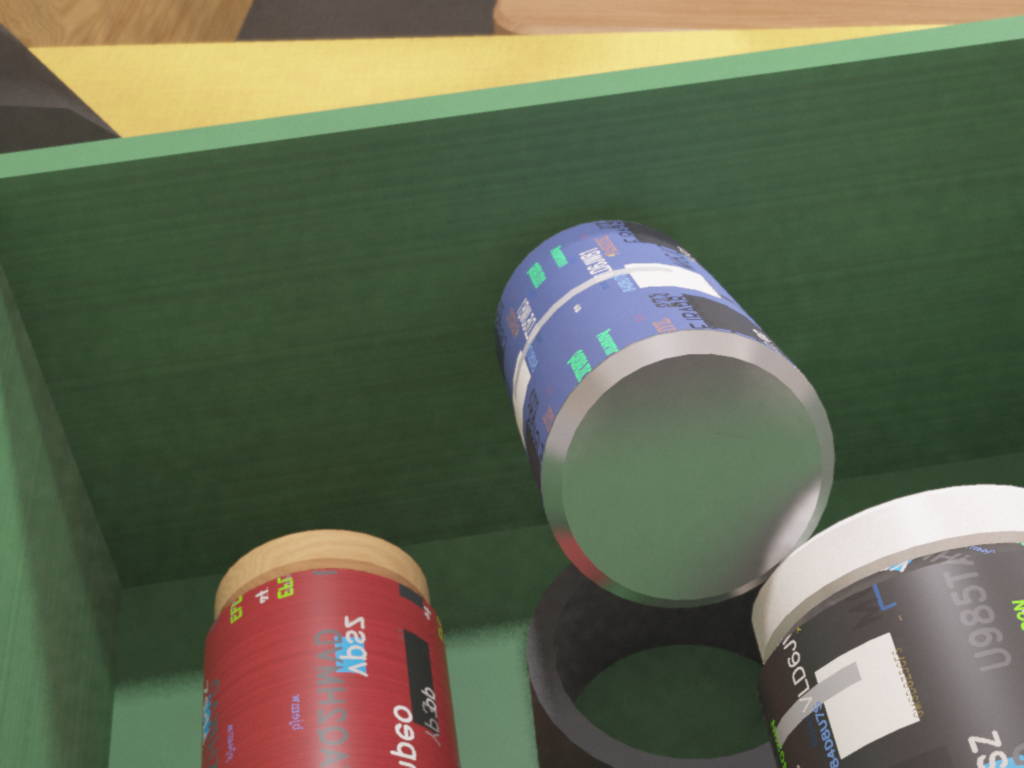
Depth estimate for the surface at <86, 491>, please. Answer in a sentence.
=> It's about 19.0 inches away.
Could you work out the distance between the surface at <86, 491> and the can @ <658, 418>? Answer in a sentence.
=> I get 9.2 inches.
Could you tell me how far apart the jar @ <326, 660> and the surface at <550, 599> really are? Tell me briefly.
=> 2.8 inches
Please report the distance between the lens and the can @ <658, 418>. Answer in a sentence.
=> That's 12.7 inches.
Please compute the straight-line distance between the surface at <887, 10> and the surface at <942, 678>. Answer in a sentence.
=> My estimate is 39.7 inches.
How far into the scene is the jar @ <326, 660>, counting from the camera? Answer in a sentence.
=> I'd estimate 15.6 inches.
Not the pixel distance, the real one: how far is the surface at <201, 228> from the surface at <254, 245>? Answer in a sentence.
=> I get 0.6 inches.
